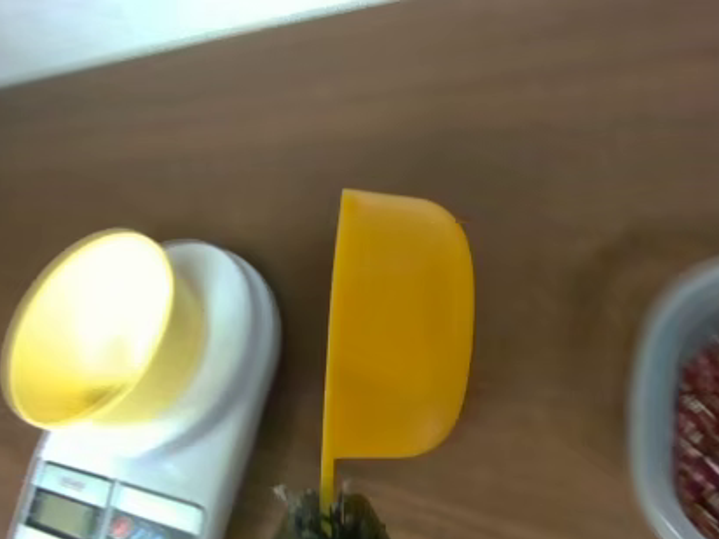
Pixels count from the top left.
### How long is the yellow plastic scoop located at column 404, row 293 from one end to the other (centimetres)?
Roughly 5.4 cm.

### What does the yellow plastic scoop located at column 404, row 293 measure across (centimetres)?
Around 2.9 cm, I'd say.

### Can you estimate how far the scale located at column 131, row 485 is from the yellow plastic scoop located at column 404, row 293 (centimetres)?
My estimate is 28.0 cm.

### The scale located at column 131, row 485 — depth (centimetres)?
33.3 cm, roughly.

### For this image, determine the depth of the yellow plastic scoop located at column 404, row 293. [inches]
4.4 in, roughly.

